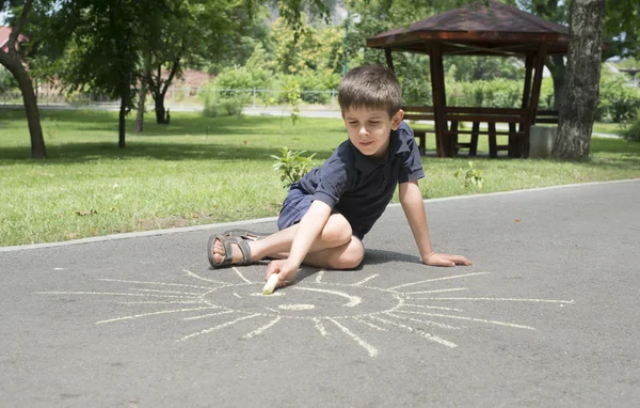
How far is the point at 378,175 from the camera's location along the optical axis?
5.11 m

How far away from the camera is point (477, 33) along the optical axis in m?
16.7

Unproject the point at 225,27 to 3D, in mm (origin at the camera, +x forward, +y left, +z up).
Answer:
(30656, 3292, 6156)

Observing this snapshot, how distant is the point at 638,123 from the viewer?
86.1 ft

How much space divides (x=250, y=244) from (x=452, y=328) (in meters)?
1.71

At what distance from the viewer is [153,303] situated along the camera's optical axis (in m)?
4.34

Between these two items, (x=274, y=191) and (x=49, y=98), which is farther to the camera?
(x=49, y=98)

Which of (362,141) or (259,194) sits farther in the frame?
(259,194)

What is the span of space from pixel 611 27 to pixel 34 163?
13.0 m

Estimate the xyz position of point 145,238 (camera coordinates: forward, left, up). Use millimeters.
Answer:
(6391, 1268, -252)

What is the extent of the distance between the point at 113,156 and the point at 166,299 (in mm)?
13056

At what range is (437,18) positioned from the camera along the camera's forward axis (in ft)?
58.2

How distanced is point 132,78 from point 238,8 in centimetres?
2235

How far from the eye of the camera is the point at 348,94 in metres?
4.77

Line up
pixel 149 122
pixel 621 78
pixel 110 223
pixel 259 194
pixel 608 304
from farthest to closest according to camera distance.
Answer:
pixel 621 78
pixel 149 122
pixel 259 194
pixel 110 223
pixel 608 304

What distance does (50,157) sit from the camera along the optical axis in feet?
55.0

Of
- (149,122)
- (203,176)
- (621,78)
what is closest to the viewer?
(203,176)

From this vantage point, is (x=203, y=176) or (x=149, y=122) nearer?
(x=203, y=176)

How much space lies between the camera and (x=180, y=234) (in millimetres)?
6645

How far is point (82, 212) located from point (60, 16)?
12.4 metres

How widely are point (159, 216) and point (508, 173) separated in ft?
20.5

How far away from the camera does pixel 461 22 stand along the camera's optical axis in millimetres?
17109

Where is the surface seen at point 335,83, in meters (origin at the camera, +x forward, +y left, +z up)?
(56.50, -0.99, 7.71)
